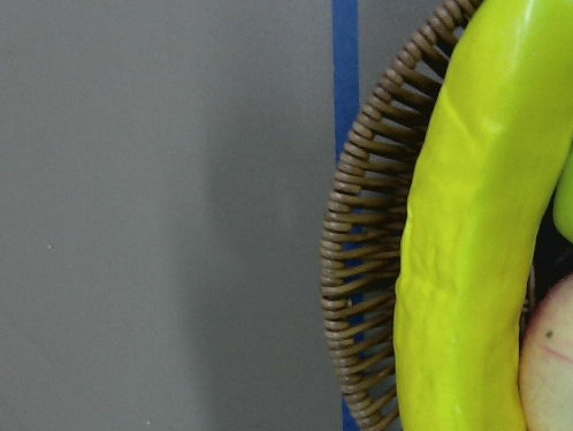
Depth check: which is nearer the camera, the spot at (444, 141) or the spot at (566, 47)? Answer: the spot at (566, 47)
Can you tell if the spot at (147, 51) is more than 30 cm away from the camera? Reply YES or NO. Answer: NO
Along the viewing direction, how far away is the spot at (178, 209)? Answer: about 23.8 cm
